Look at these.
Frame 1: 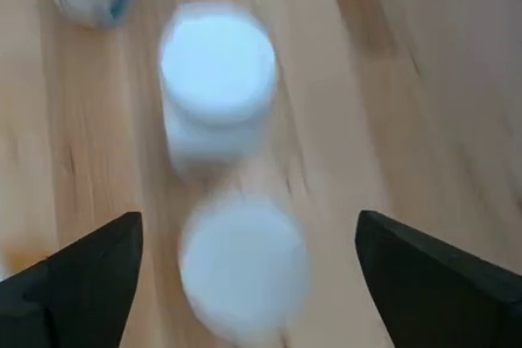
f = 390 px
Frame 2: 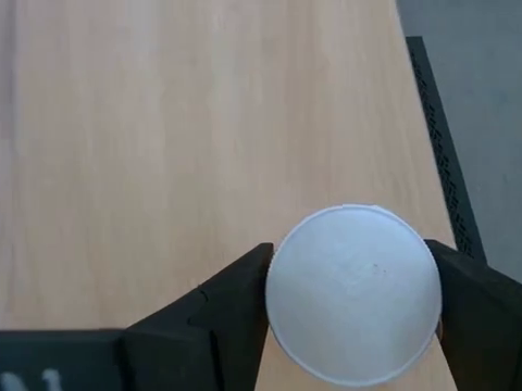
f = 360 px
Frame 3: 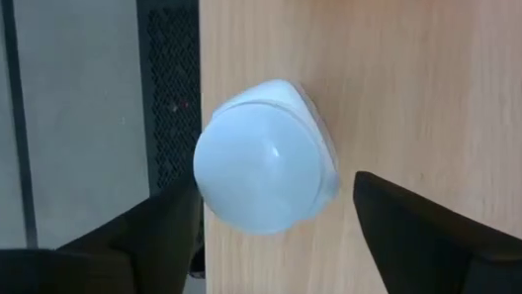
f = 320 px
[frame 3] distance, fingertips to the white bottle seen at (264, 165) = 0.021 m.
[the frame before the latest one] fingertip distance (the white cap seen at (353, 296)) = 0.022 m.
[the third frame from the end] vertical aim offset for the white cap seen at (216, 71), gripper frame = Up: 0.040 m.
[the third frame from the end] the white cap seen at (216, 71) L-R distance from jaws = Left: 0.011 m.
